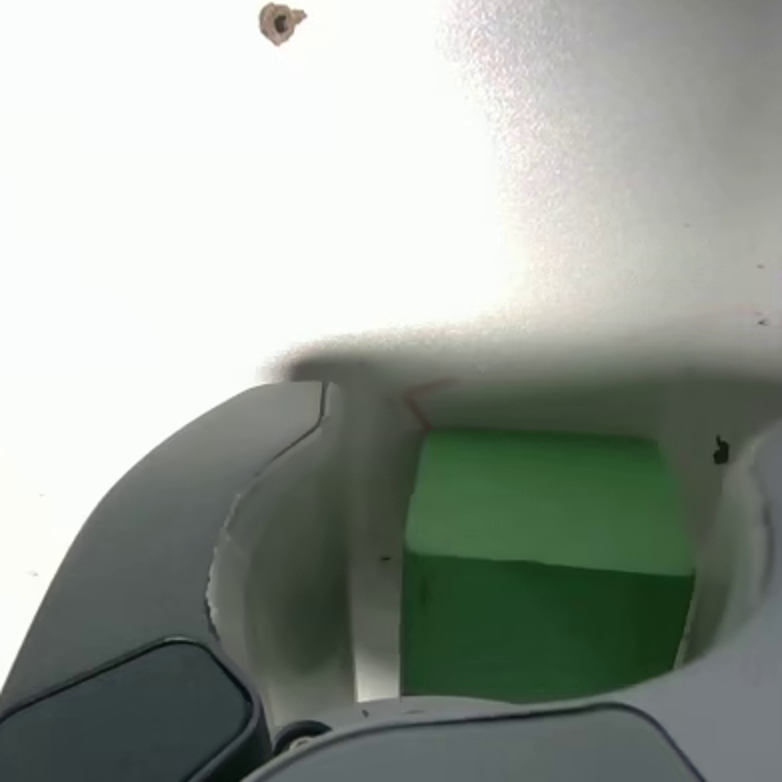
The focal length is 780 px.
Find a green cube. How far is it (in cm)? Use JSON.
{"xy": [549, 563], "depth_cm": 10.6}
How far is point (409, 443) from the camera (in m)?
0.15
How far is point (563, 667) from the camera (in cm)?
11.2
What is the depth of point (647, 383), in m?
0.13
